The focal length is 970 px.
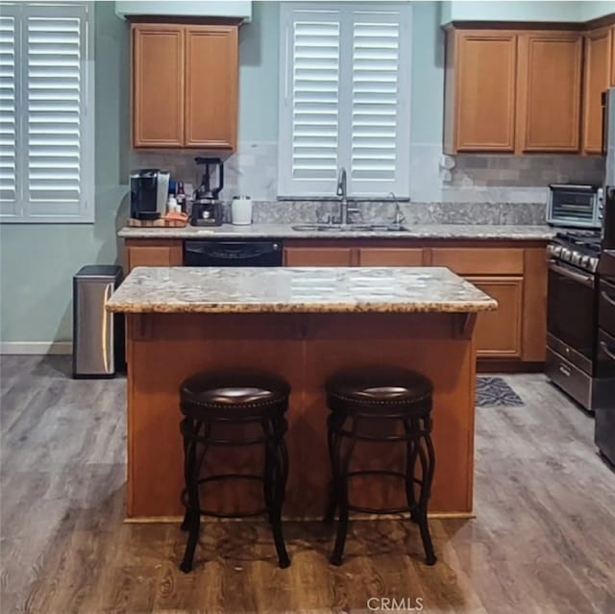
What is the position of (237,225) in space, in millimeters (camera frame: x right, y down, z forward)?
(-449, -526, 6254)

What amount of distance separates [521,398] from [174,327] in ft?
8.58

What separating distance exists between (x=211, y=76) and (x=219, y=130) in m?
0.33

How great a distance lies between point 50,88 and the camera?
6.25 metres

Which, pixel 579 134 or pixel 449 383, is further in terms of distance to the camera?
pixel 579 134

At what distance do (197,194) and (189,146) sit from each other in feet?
1.07

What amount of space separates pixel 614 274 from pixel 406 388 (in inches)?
59.0

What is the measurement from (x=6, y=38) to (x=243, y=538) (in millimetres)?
4094

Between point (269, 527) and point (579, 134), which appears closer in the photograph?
point (269, 527)

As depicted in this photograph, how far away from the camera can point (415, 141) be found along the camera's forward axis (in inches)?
253

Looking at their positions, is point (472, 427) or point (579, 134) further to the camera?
point (579, 134)

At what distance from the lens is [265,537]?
3.50 m

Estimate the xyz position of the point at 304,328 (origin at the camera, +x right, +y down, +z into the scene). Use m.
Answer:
(-0.01, 0.08, 3.58)

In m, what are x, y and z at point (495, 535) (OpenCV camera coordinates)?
(0.69, 0.84, 3.55)

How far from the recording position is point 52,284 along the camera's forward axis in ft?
21.2

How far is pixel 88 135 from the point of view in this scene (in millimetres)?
6309

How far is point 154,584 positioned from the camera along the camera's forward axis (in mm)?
3133

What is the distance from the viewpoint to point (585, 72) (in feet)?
20.0

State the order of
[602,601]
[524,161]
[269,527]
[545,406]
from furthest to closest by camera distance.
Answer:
1. [524,161]
2. [545,406]
3. [269,527]
4. [602,601]

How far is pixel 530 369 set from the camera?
6.10 meters

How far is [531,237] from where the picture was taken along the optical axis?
19.3 ft

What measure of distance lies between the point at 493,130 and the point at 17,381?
131 inches

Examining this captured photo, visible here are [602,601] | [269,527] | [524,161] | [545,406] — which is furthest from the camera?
[524,161]
